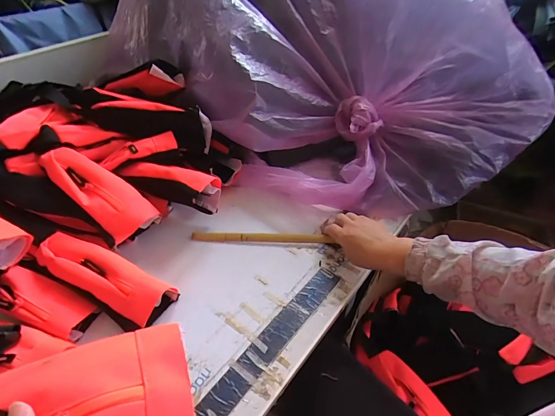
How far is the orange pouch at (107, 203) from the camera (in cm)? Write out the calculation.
Endpoints: (53, 149), (133, 233)
Actual size ~ 20.3 cm
Size in the image = sqrt((133 - 53)**2 + (233 - 149)**2) = 116 px
Focal length ~ 340 px
Distance = focal length * actual size / size in the image = 340 * 20.3 / 116 = 59.5 cm
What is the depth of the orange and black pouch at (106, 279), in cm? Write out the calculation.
Endpoints: (39, 244), (157, 313)
Actual size ~ 21.6 cm
Size in the image = sqrt((157 - 39)**2 + (313 - 244)**2) = 137 px
Distance = focal length * actual size / size in the image = 340 * 21.6 / 137 = 53.6 cm
